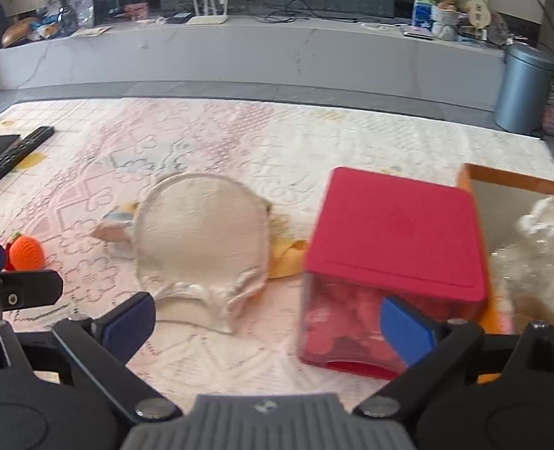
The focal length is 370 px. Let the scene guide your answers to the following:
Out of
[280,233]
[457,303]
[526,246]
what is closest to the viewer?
[457,303]

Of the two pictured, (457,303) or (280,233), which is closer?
(457,303)

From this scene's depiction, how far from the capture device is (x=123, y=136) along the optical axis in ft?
1.88

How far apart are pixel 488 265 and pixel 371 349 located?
102mm

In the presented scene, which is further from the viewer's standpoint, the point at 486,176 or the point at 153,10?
the point at 153,10

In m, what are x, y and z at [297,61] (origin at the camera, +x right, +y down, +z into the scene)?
(0.096, -0.756, 1.660)

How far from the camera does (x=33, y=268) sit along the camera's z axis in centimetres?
34.7

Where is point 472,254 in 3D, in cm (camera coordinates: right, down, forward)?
(12.8, 2.0, 22.8)

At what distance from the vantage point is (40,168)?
516 mm

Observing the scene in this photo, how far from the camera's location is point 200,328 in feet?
1.05

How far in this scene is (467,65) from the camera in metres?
1.51

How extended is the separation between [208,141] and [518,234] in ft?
1.42

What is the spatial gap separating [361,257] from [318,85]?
5.404 ft

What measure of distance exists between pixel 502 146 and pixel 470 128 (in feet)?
0.24

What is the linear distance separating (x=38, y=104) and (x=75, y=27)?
149.1cm

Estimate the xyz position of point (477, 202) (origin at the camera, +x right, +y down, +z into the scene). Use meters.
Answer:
(0.191, -0.020, 0.328)

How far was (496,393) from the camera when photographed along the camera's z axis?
0.06 meters

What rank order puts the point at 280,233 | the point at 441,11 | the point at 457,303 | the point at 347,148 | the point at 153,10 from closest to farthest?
the point at 457,303
the point at 280,233
the point at 347,148
the point at 441,11
the point at 153,10

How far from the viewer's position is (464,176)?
1.000ft

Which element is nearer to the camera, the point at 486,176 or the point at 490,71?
the point at 486,176

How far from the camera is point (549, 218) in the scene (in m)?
0.28

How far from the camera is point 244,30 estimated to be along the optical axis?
1601 millimetres

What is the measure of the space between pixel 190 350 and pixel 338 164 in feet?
1.05
